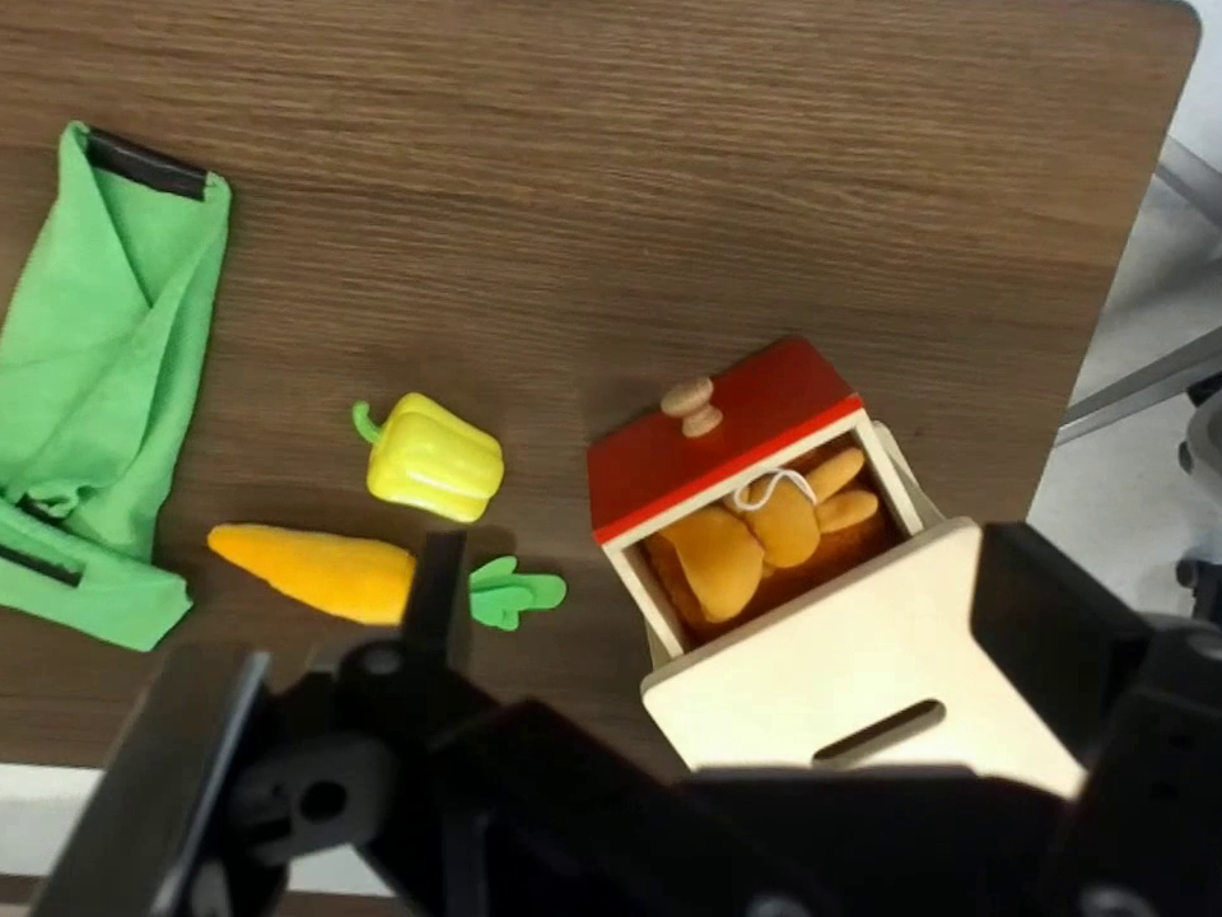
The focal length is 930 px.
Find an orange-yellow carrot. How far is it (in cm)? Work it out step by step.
Location: (315, 567)
Edges: (299, 602), (316, 531)
Apparent span = √((316 - 299)² + (602 - 531)²) = 73 px
True span ≈ 3.6 cm
Distance = focal length × true span / apparent span = 930 × 3.6 / 73 = 45.9 cm
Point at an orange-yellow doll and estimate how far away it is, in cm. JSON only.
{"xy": [717, 561], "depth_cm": 38.4}
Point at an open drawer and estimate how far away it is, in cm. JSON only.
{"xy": [730, 432], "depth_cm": 38.9}
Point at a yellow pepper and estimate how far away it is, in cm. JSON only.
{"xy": [437, 455], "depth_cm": 43.0}
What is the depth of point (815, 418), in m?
0.359
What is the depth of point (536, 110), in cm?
40.0
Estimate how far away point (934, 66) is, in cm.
39.5
